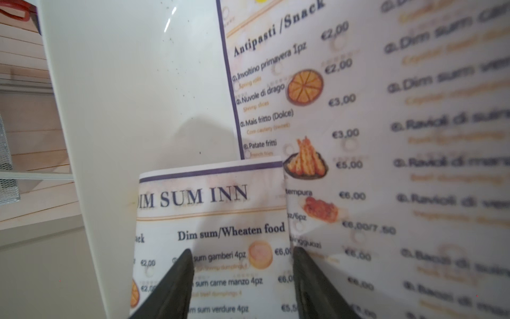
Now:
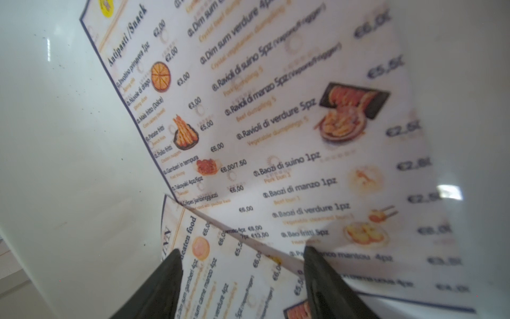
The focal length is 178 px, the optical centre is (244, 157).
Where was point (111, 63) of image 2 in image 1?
[237, 53]
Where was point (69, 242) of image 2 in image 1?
[132, 229]
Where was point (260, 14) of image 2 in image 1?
out of view
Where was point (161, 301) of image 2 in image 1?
on the gripper
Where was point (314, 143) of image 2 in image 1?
out of view
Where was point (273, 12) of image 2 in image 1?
out of view
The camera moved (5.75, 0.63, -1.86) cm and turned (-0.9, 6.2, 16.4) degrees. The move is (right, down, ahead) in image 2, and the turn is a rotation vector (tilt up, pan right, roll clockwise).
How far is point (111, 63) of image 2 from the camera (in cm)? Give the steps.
In image 1: (237, 53)
Lens distortion: small, but non-square pixels can throw off triangulation
Depth ≈ 11.4 cm
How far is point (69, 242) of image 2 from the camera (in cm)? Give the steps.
In image 1: (132, 229)
Lens distortion: small, but non-square pixels can throw off triangulation
Depth ≈ 13.3 cm
